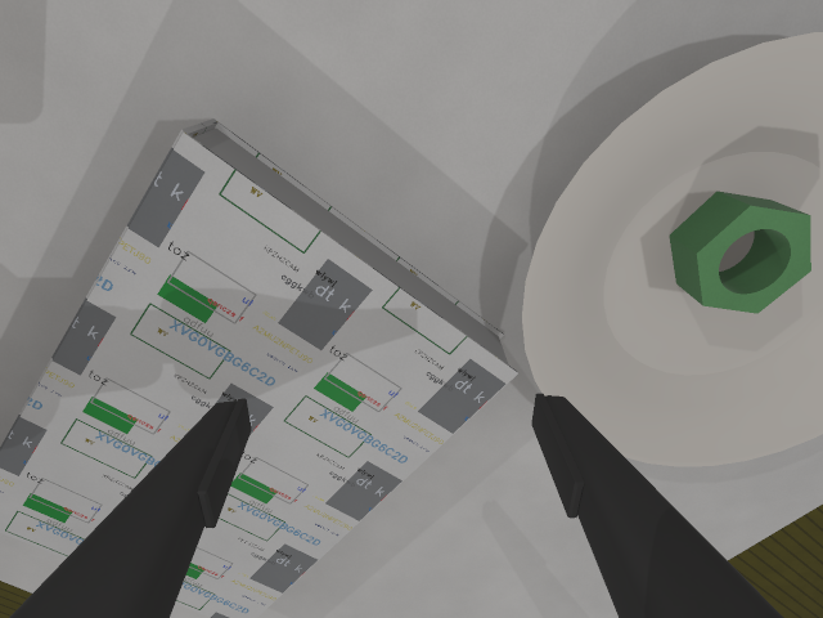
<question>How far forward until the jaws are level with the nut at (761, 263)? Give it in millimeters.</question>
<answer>71 mm</answer>
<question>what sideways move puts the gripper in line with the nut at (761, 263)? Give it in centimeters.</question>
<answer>14.2 cm right</answer>
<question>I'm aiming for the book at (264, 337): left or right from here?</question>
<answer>left</answer>
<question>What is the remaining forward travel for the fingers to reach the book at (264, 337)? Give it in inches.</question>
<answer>2.3 in</answer>
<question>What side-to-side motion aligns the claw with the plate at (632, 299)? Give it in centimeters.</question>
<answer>10.0 cm right</answer>
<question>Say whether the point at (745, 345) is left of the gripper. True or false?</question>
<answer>false</answer>
